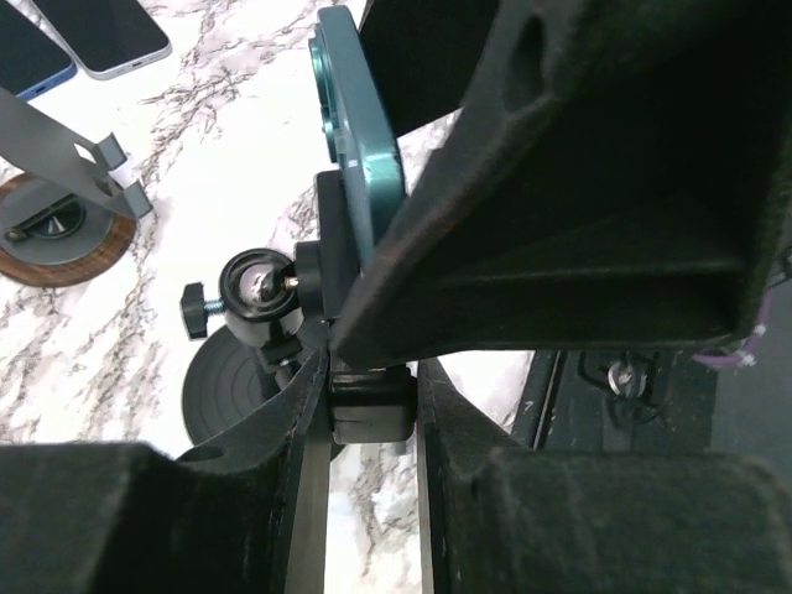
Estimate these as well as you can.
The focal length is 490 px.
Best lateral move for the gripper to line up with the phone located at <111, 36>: left.
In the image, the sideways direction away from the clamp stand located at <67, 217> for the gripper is right.
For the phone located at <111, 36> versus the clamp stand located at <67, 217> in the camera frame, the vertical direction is up.
